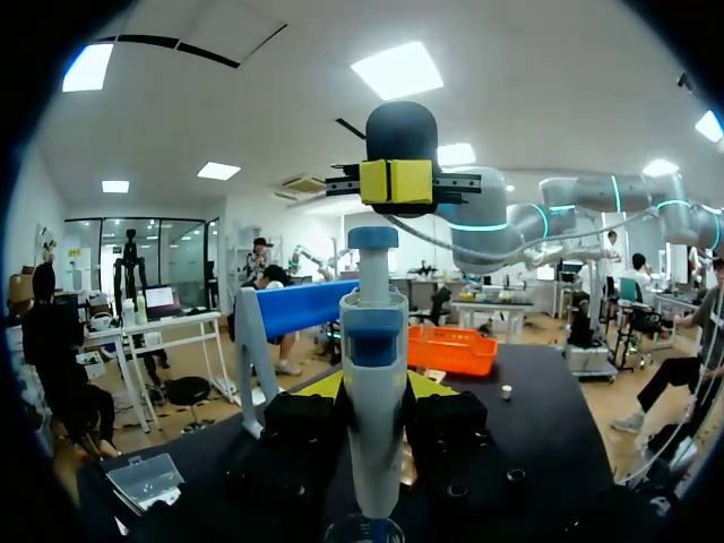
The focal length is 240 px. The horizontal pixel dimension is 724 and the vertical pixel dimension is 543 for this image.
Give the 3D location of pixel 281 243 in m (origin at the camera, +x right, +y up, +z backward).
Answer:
(-2.071, 0.883, -5.057)

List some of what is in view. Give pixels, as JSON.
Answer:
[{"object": "plunger", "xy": [373, 238]}]

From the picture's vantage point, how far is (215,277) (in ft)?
15.97

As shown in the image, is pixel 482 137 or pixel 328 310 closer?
pixel 328 310

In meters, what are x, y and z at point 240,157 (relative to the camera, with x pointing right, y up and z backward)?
(-1.871, 1.762, -2.659)

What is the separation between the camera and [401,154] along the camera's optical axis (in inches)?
7.37

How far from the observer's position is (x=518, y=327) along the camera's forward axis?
170.1 cm

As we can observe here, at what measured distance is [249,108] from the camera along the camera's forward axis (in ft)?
5.39

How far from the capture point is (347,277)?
258.4cm

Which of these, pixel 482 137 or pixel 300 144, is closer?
pixel 482 137

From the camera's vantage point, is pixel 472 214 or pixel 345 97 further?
pixel 345 97

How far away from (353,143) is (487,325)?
2.83m

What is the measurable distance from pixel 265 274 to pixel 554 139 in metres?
3.59

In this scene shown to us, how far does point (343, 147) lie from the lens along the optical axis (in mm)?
2783

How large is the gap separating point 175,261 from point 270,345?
11.910 feet

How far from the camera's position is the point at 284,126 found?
6.926 feet

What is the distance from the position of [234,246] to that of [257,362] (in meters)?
4.66

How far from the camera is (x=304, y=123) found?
83.69 inches
